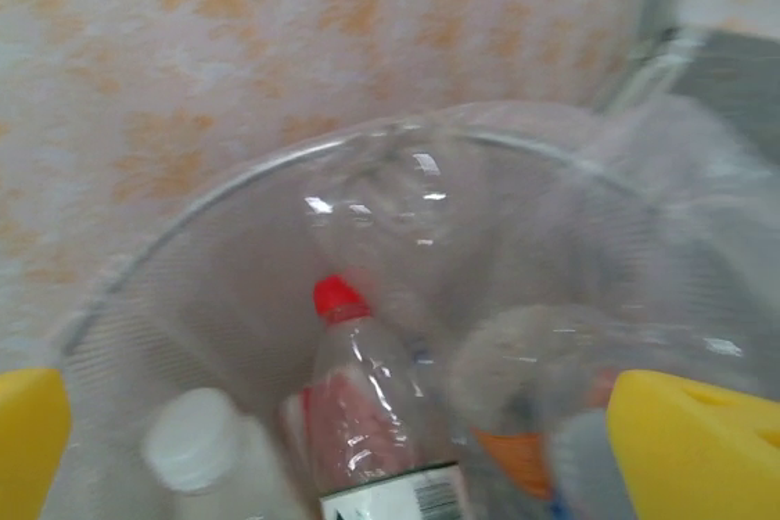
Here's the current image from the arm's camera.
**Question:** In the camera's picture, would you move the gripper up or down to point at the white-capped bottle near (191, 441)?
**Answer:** Down

